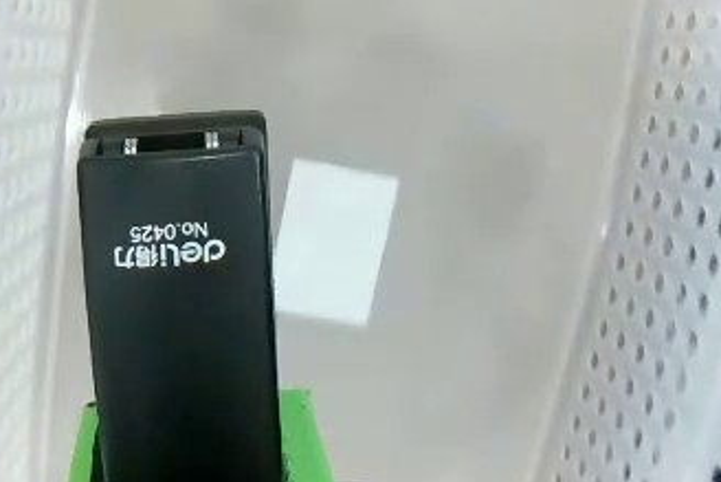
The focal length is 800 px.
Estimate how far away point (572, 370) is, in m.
0.275
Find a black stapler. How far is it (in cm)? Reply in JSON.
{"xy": [176, 375], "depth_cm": 11.5}
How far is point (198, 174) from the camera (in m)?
0.112
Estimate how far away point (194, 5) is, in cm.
23.7
